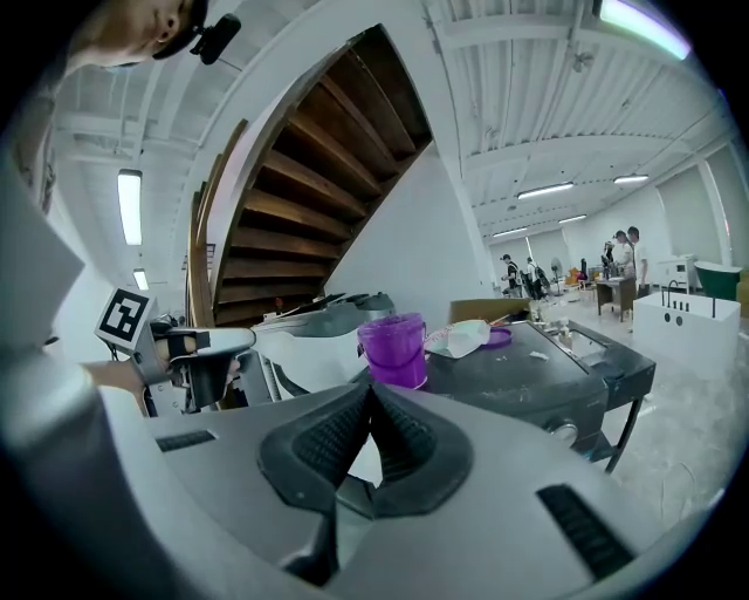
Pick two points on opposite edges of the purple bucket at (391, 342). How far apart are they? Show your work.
Real size ≈ 14.0 cm
Opposite edges: (364, 352), (424, 350)
Apparent size = √((424 − 364)² + (352 − 350)²) = 60 px
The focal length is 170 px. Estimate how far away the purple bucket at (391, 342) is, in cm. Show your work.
Distance = focal length × real size / apparent size = 170 × 14.0 / 60 = 39.7 cm
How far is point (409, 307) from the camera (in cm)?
174.0
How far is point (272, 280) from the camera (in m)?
1.632
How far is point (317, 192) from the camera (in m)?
1.165
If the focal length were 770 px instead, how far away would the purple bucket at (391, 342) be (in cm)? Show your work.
Distance = focal length × real size / apparent size = 770 × 14.0 / 60 = 179.7 cm
